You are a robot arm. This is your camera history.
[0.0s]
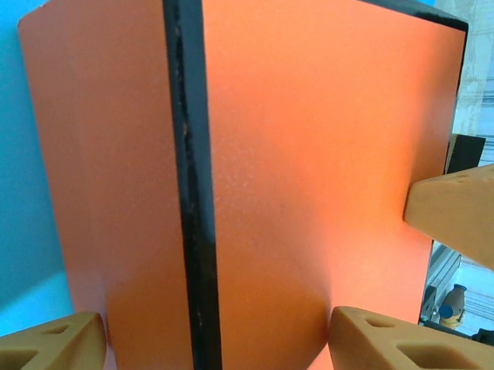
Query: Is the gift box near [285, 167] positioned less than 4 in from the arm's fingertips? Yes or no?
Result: yes
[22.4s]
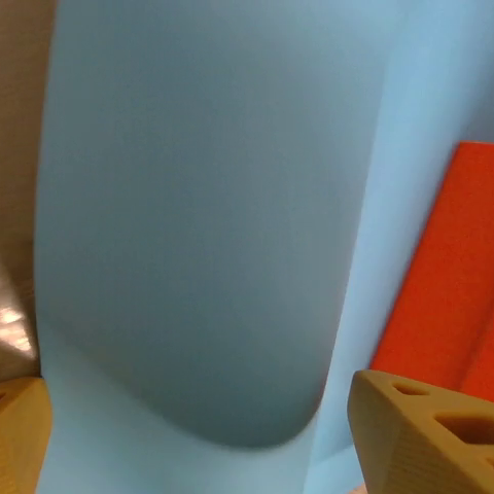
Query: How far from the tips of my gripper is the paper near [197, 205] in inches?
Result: 1.7
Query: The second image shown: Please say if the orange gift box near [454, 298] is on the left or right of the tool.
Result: right
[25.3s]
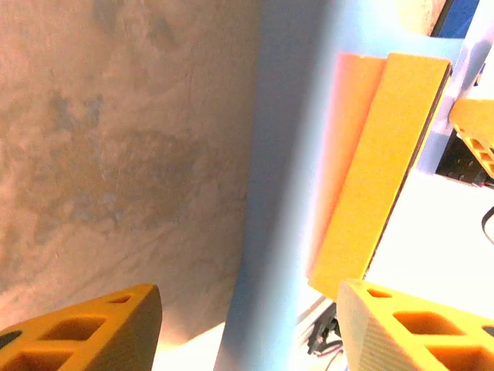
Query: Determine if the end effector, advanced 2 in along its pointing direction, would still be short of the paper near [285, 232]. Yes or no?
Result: yes
